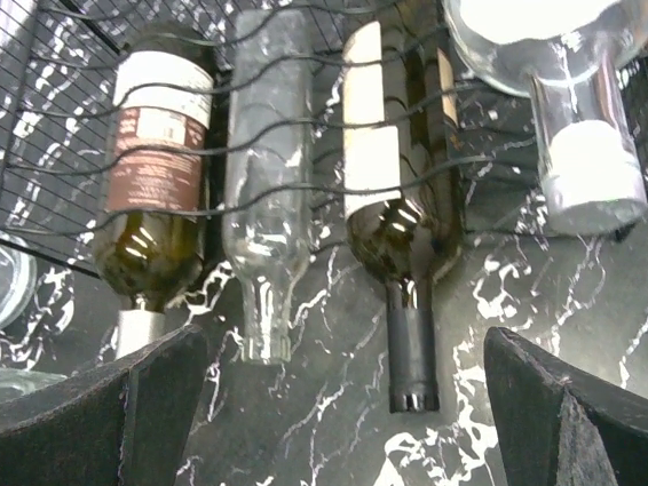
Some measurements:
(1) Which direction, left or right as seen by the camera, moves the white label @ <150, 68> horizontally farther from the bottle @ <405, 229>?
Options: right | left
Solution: left
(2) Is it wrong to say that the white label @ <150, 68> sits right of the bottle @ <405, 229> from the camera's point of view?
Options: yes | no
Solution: yes
